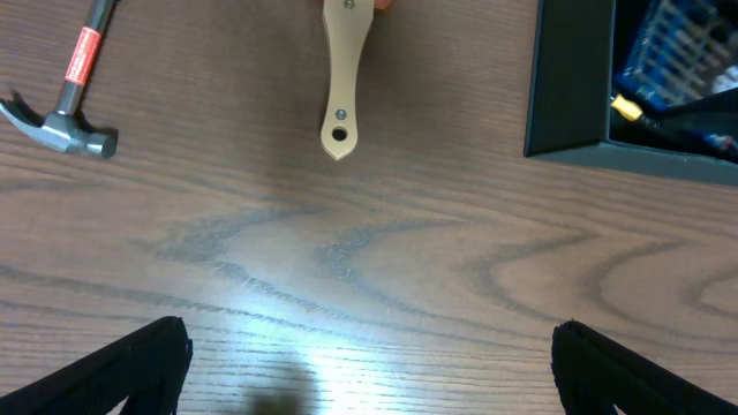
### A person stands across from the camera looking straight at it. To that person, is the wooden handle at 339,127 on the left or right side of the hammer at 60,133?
left

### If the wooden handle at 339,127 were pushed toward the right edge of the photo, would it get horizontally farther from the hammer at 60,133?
yes

